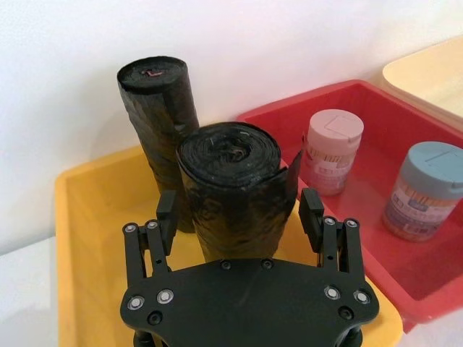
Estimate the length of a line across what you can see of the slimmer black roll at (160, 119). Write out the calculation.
True size ~ 16.4 cm
Opposite edges: (148, 57), (184, 231)
Apparent size = sqrt((184 - 148)**2 + (231 - 57)**2) = 178 px
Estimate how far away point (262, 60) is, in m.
0.295
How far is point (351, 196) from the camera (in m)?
0.316
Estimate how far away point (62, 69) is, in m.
0.223
